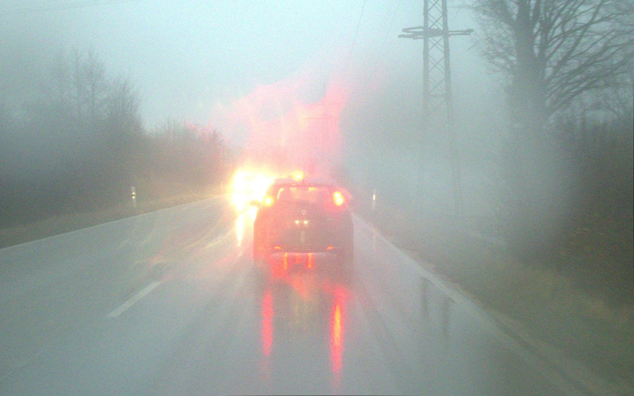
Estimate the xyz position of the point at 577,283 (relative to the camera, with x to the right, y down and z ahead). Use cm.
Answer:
(378, 128, 1628)

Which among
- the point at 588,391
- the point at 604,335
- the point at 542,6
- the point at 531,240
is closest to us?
the point at 588,391

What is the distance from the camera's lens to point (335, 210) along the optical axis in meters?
17.5

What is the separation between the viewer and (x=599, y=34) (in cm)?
2504

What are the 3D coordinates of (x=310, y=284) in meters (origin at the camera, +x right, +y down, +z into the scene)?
(-0.07, 1.40, 17.50)

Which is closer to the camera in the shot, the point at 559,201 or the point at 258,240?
the point at 258,240

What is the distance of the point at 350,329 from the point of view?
1760 cm

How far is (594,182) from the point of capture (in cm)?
1911

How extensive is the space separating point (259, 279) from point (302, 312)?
0.85 meters

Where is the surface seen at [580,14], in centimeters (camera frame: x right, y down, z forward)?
(540, -363, 2300)

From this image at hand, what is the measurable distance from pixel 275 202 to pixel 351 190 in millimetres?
1209

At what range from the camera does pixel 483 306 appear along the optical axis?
13252mm

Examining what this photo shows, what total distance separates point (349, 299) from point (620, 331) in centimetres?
728

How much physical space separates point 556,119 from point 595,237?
8.53 meters

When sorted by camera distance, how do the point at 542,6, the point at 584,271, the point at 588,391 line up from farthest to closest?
the point at 542,6, the point at 584,271, the point at 588,391

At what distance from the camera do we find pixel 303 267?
1755cm

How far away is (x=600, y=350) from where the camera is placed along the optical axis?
9.72 m

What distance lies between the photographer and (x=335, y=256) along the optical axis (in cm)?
1759

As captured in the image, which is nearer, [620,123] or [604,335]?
[604,335]

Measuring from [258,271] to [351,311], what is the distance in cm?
158

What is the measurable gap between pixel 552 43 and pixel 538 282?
38.9ft

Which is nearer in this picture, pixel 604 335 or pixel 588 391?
pixel 588 391

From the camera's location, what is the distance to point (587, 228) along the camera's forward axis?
18815mm
